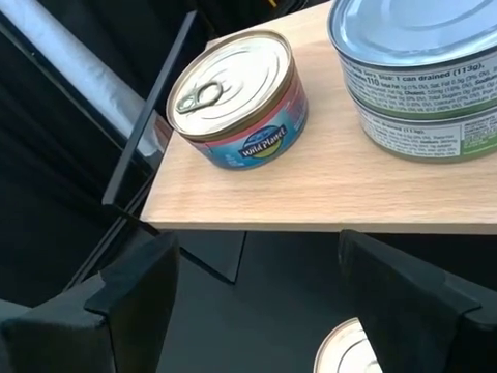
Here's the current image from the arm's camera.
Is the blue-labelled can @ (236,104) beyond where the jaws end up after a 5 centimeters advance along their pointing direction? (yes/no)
Yes.
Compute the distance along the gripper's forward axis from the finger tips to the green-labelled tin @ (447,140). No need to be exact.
5 centimeters in the pointing direction.
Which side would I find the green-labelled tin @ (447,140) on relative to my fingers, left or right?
I'd say right.
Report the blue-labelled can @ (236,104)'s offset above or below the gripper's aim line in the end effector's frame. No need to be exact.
You'd move 4 centimeters up.
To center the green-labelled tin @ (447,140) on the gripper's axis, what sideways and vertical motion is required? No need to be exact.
You'd move 9 centimeters right and 3 centimeters up.
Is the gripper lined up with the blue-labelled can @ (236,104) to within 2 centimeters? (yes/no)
No.
